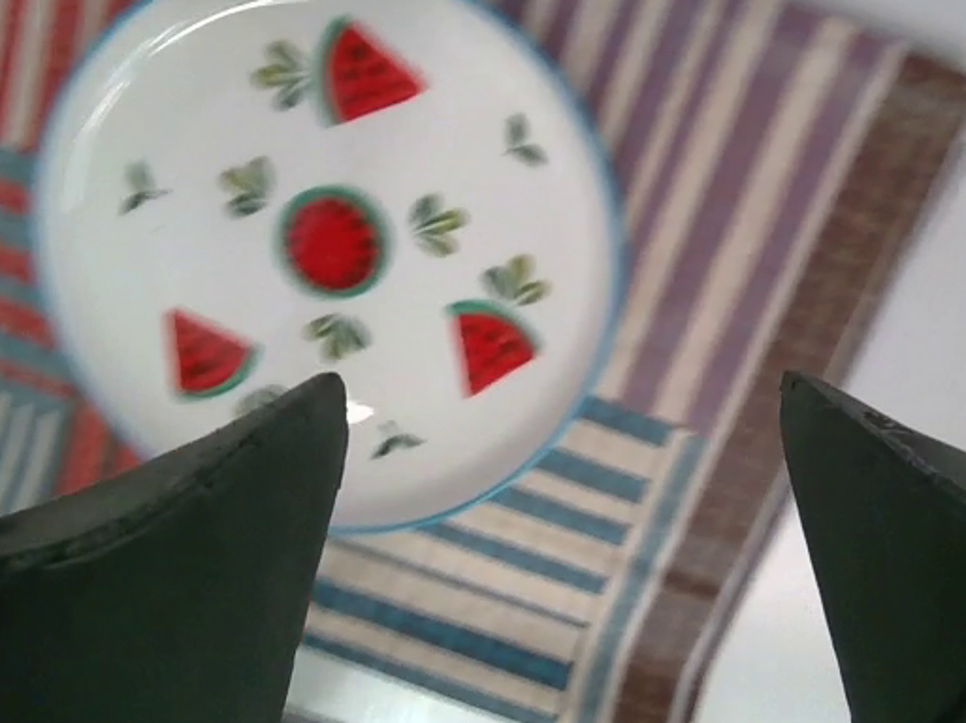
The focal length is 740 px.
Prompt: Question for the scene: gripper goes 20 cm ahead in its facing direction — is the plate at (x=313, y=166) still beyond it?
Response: no

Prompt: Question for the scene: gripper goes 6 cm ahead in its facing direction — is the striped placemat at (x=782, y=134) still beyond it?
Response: yes

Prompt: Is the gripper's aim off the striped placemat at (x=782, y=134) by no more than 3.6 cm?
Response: no

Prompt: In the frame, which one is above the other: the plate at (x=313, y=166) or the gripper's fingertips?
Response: the plate at (x=313, y=166)

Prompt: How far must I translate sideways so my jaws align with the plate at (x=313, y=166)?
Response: left by 3.5 in

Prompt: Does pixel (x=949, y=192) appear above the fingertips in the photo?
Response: yes

